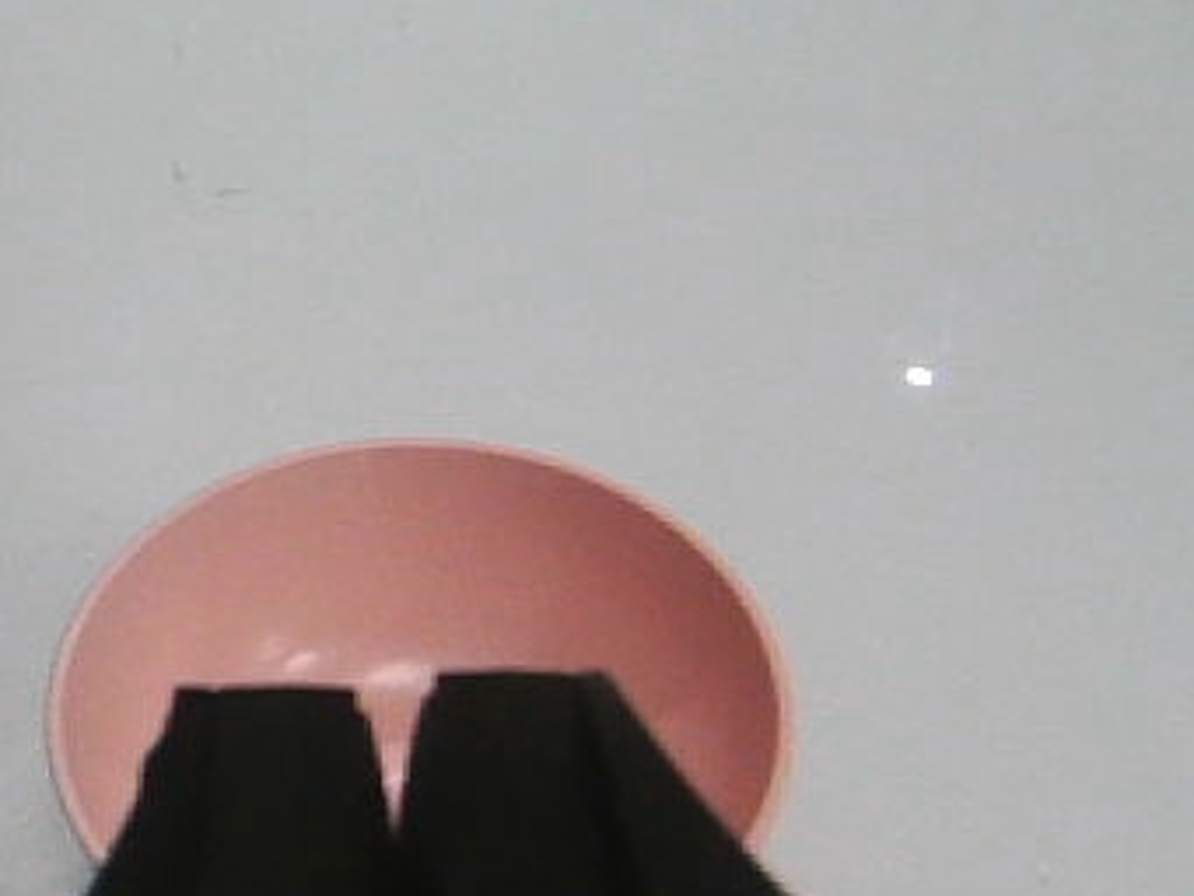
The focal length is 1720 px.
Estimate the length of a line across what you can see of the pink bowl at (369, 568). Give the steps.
Real size ≈ 13.3 cm
Edge pixels: (66, 652), (773, 637)
Size in pixels = √((773 - 66)² + (652 - 637)²) = 707 px
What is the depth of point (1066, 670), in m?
0.391
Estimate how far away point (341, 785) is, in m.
0.097
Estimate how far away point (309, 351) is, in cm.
49.0
